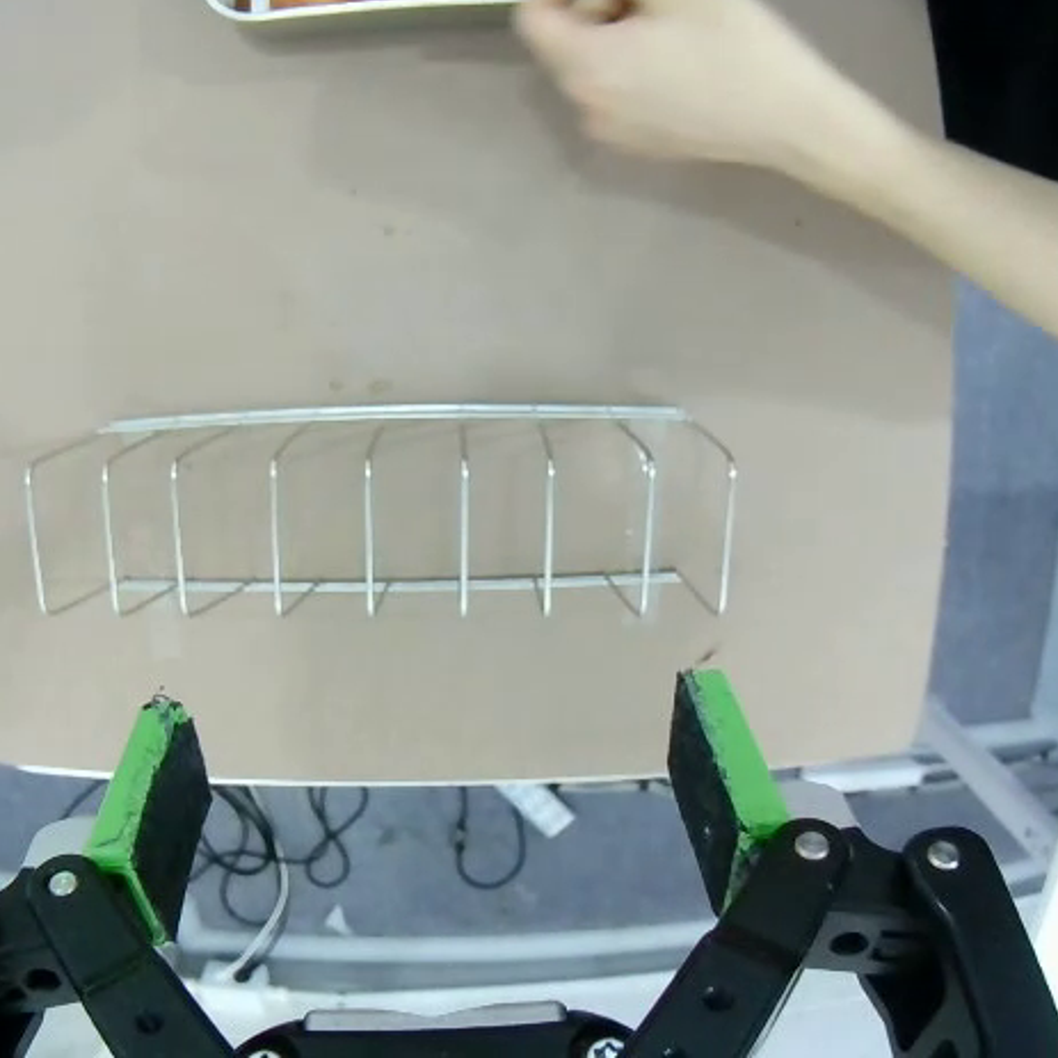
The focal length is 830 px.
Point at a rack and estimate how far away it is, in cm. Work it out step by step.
Location: (540, 442)
Opposite edges: (379, 612), (380, 406)
Size in the image = sqrt((380 - 379)^2 + (612 - 406)^2) = 206 px
Real size: about 10.7 cm
Distance = focal length * real size / size in the image = 830 * 10.7 / 206 = 43.1 cm
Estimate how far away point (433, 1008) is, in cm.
145.1
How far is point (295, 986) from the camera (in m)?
1.491
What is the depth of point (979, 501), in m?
1.312
